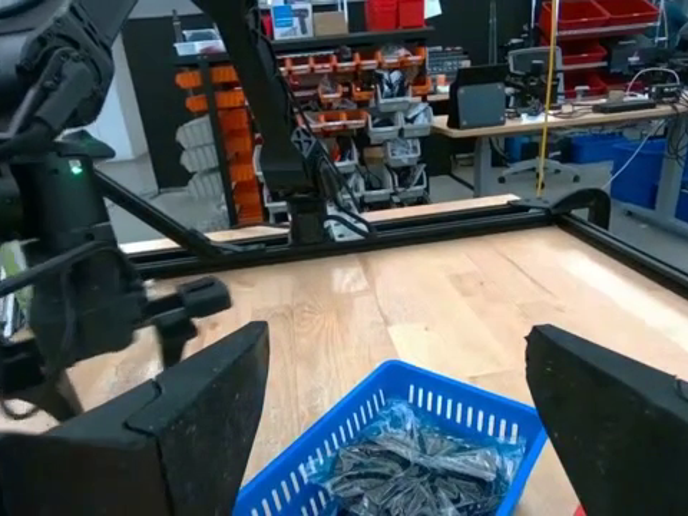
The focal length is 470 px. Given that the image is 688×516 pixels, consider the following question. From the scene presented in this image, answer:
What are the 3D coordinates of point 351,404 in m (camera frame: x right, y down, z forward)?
(0.005, 0.089, 0.281)

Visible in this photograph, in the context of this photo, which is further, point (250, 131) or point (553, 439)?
point (250, 131)

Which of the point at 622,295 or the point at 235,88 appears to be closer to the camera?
the point at 622,295

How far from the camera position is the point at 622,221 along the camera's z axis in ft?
10.003

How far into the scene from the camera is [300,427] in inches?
13.92

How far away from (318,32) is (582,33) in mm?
2577

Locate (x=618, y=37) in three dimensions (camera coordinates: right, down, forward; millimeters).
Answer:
(2201, -1764, 3670)

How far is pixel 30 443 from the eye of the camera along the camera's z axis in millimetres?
39

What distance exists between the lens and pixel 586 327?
437mm

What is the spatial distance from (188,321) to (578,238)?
0.544 m

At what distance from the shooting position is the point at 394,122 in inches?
84.76

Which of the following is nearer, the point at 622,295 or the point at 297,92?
the point at 622,295

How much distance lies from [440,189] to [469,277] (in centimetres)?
292.5

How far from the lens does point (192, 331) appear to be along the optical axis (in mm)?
332

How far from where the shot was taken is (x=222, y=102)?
239.5cm

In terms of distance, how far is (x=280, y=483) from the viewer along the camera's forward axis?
9.48 inches

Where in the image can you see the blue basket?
(399, 452)

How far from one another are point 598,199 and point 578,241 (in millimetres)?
103
